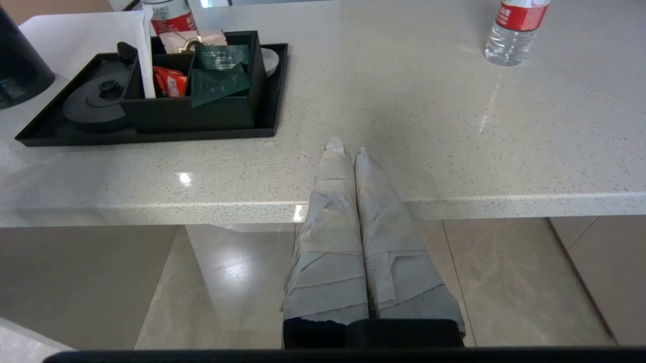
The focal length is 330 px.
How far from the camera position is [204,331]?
41.96 inches

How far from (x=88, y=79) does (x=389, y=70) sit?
1.521 feet

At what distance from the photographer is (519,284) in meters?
1.073

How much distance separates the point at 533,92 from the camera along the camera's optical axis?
1.413 feet

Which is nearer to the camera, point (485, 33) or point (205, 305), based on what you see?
point (485, 33)

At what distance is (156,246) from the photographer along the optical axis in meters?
1.181

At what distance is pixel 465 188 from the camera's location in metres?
0.329

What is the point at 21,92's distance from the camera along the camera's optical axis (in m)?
0.462

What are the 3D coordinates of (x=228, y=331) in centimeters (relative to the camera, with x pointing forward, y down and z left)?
(106.2, 49.2, 32.4)

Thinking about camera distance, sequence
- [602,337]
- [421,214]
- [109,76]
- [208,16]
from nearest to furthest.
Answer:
[421,214]
[109,76]
[208,16]
[602,337]

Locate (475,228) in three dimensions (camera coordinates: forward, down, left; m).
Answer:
(1.232, 0.174, -0.568)

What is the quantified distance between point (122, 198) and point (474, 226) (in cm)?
120.2

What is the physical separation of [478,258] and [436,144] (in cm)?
93.2

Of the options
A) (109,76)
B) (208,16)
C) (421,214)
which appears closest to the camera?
(421,214)

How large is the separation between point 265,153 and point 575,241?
1.147 m

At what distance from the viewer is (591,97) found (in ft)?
1.369

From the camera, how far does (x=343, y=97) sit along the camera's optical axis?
1.439ft

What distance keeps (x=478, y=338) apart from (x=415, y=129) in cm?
87.0

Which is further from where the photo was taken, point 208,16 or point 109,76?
point 208,16

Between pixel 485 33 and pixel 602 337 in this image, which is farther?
pixel 602 337

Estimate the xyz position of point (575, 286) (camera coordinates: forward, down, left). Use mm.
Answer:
(1062, 345, -824)

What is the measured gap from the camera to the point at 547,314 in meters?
1.010

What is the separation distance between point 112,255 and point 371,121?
0.937m
